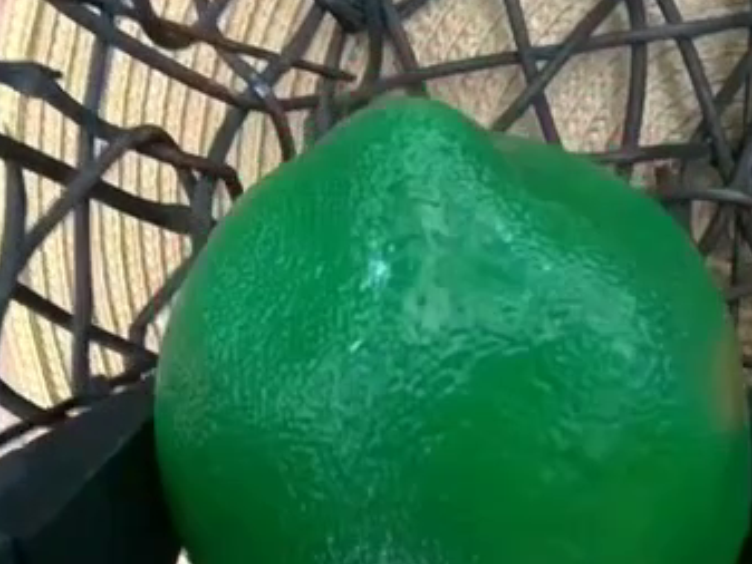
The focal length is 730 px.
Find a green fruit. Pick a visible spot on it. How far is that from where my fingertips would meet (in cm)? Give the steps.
Where the fingertips would meet: pixel (423, 387), depth ≈ 10.9 cm
Green fruit: pixel (451, 384), depth ≈ 6.7 cm
Forward = object depth - fingertip depth = 6.7 - 10.9 = -4.2 cm
Right of the fingertips ≈ -0.1 cm
Down from the fingertips ≈ -0.7 cm
Distance = √(forward² + right² + down²) = √((-4.2)² + (-0.1)² + (-0.7)²) = 4.3 cm
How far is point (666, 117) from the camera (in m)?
0.171
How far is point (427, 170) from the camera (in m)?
0.069
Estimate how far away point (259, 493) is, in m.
0.072
